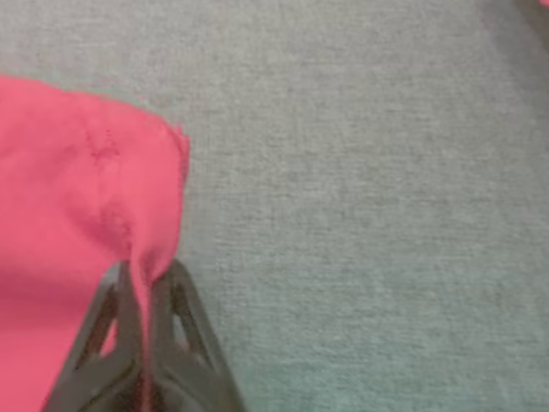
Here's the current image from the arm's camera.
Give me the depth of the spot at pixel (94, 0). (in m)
0.246 m
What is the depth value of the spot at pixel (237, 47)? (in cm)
22.5 cm
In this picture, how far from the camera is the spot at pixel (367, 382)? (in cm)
15.4 cm
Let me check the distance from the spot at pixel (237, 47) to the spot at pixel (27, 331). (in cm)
13.7 cm
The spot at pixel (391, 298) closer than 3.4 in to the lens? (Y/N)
N
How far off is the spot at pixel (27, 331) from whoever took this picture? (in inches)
5.1 in
